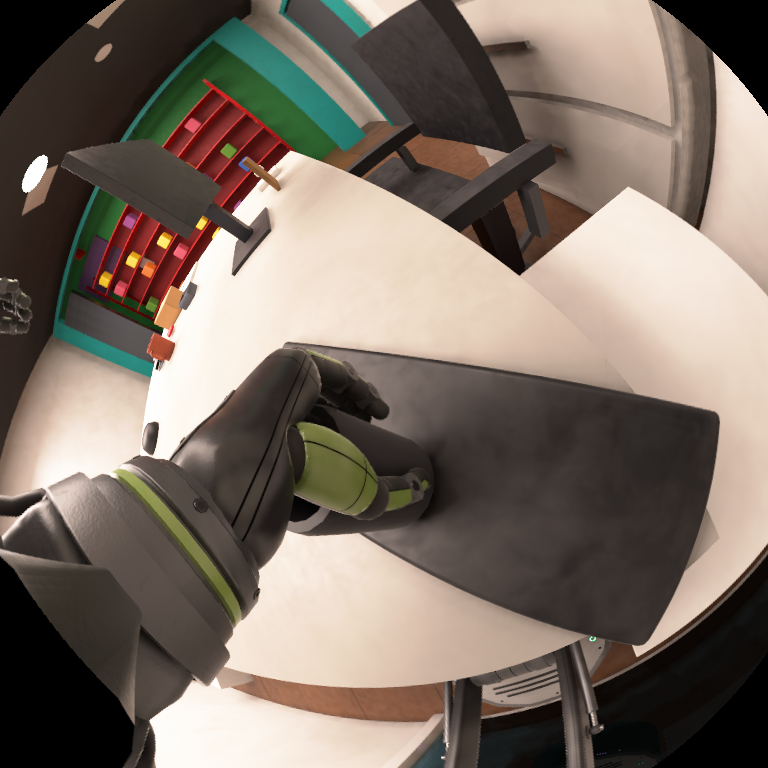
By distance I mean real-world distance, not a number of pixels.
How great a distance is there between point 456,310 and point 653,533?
26.3cm

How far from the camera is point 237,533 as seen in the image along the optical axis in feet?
0.194

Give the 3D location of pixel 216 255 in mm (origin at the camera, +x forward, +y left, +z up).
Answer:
(1256, 924, 709)

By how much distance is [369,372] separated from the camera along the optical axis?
0.953ft

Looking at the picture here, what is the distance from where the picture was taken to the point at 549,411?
0.180 metres

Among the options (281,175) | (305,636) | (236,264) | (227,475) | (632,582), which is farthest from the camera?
(281,175)

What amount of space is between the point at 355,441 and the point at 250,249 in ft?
2.866

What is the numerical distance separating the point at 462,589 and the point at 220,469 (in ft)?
0.655

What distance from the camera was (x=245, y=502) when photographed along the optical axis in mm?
65

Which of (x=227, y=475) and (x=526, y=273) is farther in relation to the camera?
(x=526, y=273)

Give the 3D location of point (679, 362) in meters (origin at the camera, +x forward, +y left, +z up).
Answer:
(0.211, -0.366, 0.027)

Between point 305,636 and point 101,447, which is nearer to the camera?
point 305,636

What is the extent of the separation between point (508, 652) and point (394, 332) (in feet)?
1.103

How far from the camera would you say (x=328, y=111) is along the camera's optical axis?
2.482 m

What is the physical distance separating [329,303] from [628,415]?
38.9 centimetres

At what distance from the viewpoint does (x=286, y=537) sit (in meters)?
0.308

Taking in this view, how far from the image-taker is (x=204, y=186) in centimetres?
72.0

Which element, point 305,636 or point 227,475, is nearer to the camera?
point 227,475

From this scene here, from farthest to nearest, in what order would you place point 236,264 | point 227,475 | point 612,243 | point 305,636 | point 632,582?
point 236,264 > point 612,243 > point 305,636 > point 632,582 > point 227,475

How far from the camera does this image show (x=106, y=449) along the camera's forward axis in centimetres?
306.3

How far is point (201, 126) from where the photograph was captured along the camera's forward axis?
212.6 cm

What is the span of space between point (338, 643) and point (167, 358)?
4.620ft

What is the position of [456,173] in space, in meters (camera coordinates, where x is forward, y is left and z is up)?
(1.540, -0.505, 1.465)
